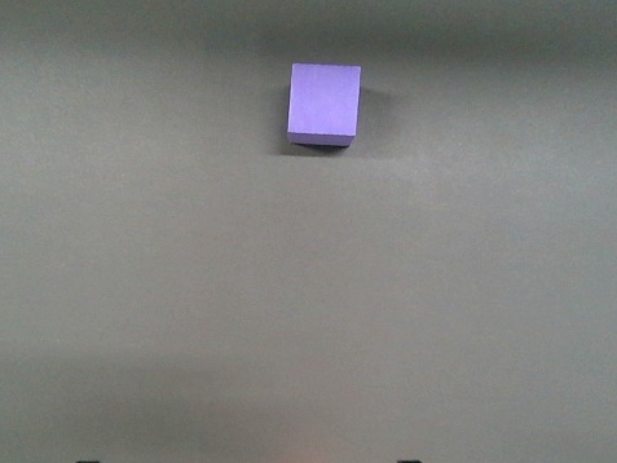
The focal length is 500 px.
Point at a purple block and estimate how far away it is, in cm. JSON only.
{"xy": [325, 92], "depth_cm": 44.8}
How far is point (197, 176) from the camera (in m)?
0.52
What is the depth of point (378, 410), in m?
0.54
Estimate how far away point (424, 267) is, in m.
0.52
